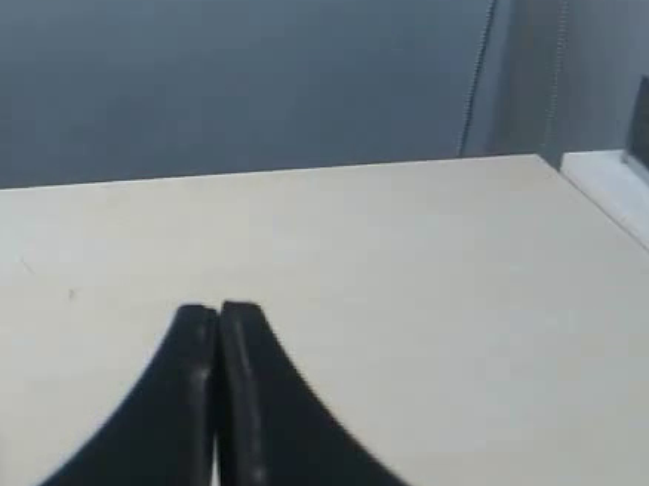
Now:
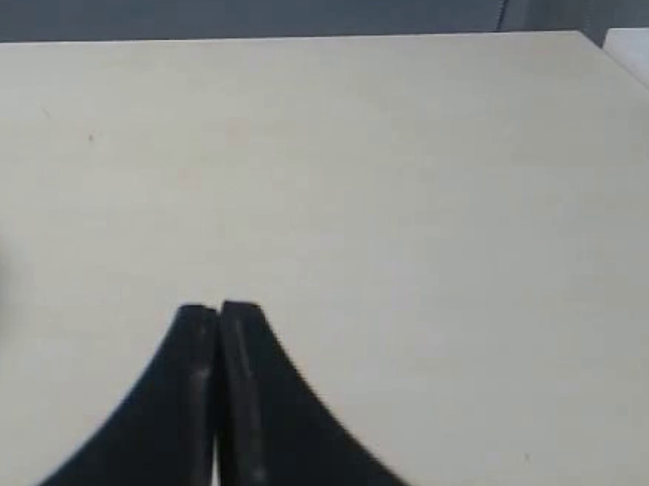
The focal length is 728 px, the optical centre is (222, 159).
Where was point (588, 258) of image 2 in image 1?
[560, 406]
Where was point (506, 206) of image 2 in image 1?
[477, 352]
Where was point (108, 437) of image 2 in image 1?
on the gripper
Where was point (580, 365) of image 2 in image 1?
out of view
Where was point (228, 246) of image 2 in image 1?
hidden
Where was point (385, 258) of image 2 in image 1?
[363, 416]
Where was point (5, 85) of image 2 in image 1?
out of view
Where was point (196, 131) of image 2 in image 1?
[174, 282]
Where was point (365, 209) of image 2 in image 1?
[341, 362]
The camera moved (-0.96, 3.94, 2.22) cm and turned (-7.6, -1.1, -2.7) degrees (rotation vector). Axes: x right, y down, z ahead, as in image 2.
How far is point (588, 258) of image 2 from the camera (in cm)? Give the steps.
Match in image 1: (560, 406)
Lens distortion: small
Without the rotation = (560, 406) rotated by (7.6, 1.1, 2.7) degrees = (555, 319)
Disparity in y = 319 - 258 = 61 px
Pixels from centre = 319 - 159 = 160 px
Depth = (focal length * move down - pixels from centre * move ahead) / disparity = (728 * 3.94 - 160 * 2.22) / 61 = (2868.32 - 355.2) / 61 = 2513.12 / 61 = 41.2 cm
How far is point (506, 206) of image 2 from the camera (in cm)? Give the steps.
Match in image 1: (477, 352)
Lens distortion: small
Without the rotation = (477, 352) rotated by (7.6, 1.1, 2.7) degrees = (479, 264)
Disparity in y = 264 - 206 = 58 px
Pixels from centre = 264 - 159 = 105 px
Depth = (focal length * move down - pixels from centre * move ahead) / disparity = (728 * 3.94 - 105 * 2.22) / 58 = (2868.32 - 233.1) / 58 = 2635.22 / 58 = 45.4 cm
